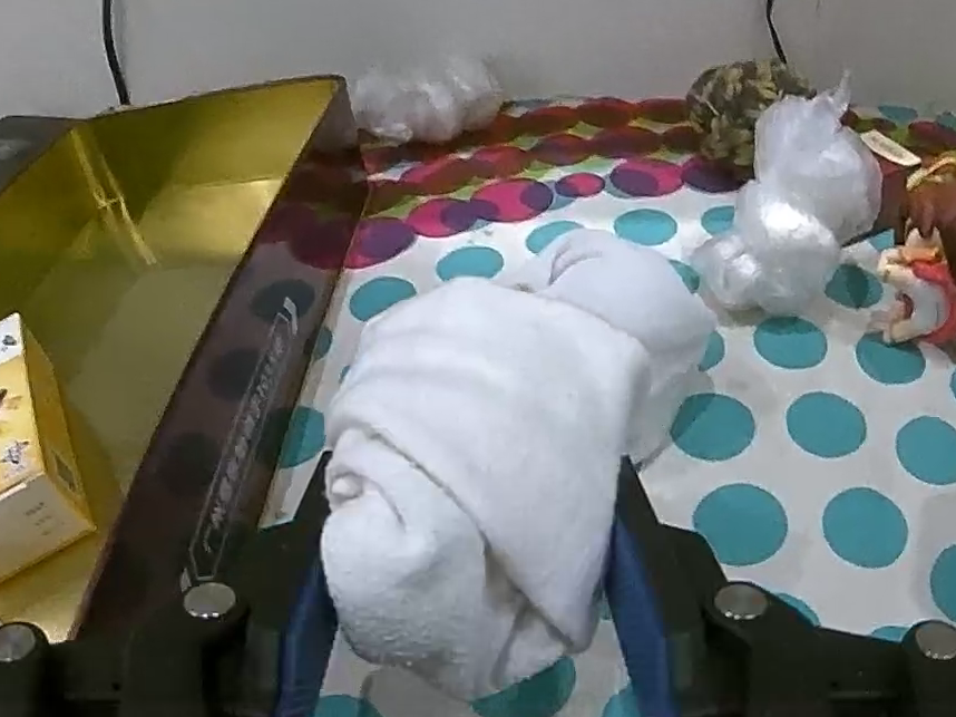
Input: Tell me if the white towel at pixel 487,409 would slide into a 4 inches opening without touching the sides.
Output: Yes
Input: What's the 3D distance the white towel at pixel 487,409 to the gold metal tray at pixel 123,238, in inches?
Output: 10.7 inches
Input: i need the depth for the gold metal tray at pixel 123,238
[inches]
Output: 11.9 inches
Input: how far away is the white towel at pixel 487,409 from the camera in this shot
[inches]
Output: 3.8 inches
